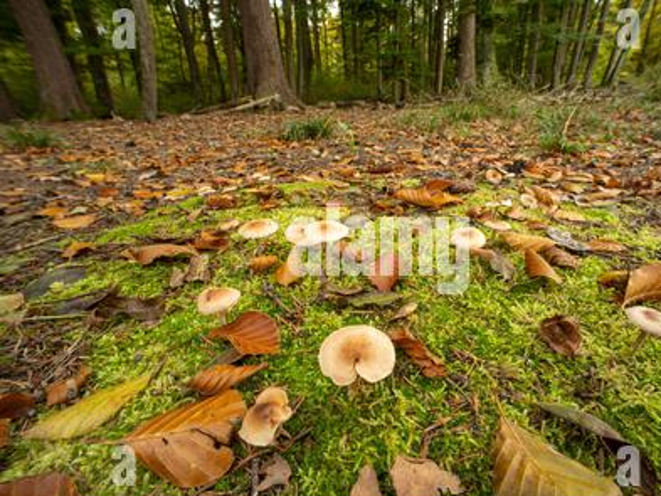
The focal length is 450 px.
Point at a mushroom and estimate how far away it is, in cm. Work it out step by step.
Pixel: (357, 355)
Opposite edges: (318, 357), (394, 352)
Size in pixels = sqrt((394 - 318)**2 + (357 - 352)**2) = 76 px
True size ~ 3.9 cm
Depth = focal length * true size / size in pixels = 450 * 3.9 / 76 = 23.1 cm
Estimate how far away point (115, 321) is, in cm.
30.7
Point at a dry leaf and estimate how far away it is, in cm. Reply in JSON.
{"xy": [544, 473], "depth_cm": 19.7}
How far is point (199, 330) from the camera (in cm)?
29.1
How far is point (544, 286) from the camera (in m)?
0.32
